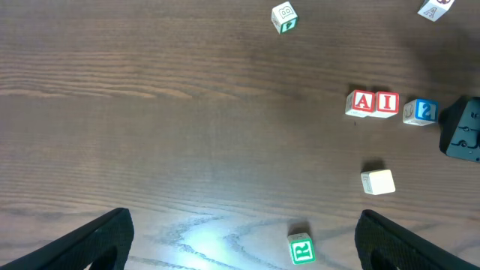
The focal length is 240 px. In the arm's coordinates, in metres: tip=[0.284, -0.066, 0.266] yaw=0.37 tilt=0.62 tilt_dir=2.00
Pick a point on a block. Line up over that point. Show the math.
Block: pixel (377, 179)
Going straight down, the gripper lands at: (248, 188)
Gap right in the picture ≈ 0.175 m
Gap up in the picture ≈ 0.014 m
Picture right, in the arm's axes = (cos(yaw), sin(yaw)) = (cos(0.37), sin(0.37)) = (0.932, 0.362)
Picture up, in the arm's axes = (-sin(yaw), cos(yaw)) = (-0.362, 0.932)
Move = gap right × picture right + gap up × picture up = 0.175 × (0.932, 0.362) + 0.014 × (-0.362, 0.932) = (0.158, 0.076) m
New position = tip + move = (0.284, -0.066) + (0.158, 0.076) = (0.442, 0.010) m
Length of the move = √(0.158² + 0.076²) = 0.175 m
Lined up before the move (within 0.02 m)? 0.175 ≥ 0.02, so no
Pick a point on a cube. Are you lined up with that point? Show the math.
Cube: pixel (421, 109)
Going straight down, the gripper lands at: (248, 188)
Gap right in the picture ≈ 0.240 m
Gap up in the picture ≈ 0.111 m
Picture right, in the arm's axes = (cos(yaw), sin(yaw)) = (cos(0.37), sin(0.37)) = (0.932, 0.362)
Picture up, in the arm's axes = (-sin(yaw), cos(yaw)) = (-0.362, 0.932)
Move = gap right × picture right + gap up × picture up = 0.240 × (0.932, 0.362) + 0.111 × (-0.362, 0.932) = (0.183, 0.190) m
New position = tip + move = (0.284, -0.066) + (0.183, 0.190) = (0.467, 0.124) m
Length of the move = √(0.183² + 0.190²) = 0.264 m
Lined up (within 0.02 m)? 0.264 ≥ 0.02, so no
